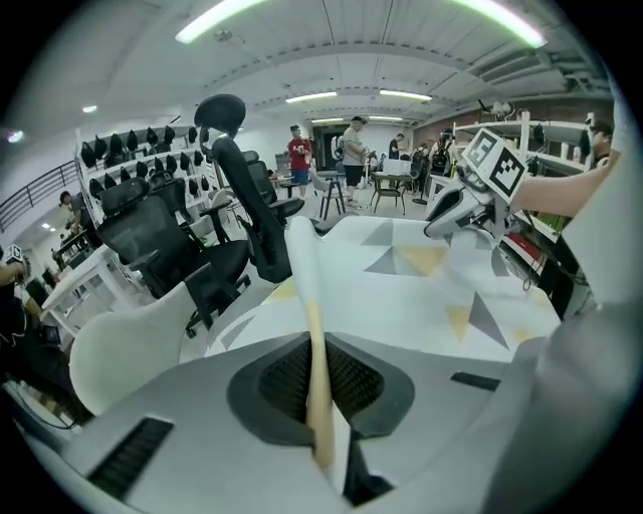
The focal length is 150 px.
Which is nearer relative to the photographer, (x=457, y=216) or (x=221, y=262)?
(x=457, y=216)

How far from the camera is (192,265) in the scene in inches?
32.39

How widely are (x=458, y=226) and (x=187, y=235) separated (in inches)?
53.42

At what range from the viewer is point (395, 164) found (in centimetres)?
203.2

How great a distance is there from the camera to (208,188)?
2092mm

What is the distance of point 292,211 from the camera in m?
1.53

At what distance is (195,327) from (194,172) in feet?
7.77

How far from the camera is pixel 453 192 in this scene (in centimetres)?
19.0

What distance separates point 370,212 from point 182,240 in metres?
2.65

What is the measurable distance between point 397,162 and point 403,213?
0.93 m

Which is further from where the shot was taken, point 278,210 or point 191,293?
point 278,210

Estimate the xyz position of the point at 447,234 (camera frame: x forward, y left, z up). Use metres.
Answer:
(0.201, -0.206, 0.036)

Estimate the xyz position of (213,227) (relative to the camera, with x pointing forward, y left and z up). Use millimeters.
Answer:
(978, 786, 216)

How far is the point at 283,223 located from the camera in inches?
43.59

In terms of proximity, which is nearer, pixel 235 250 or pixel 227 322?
pixel 227 322

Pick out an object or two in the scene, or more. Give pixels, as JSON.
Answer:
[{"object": "white chair", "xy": [131, 341]}]

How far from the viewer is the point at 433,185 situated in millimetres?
1319

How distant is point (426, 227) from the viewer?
221mm
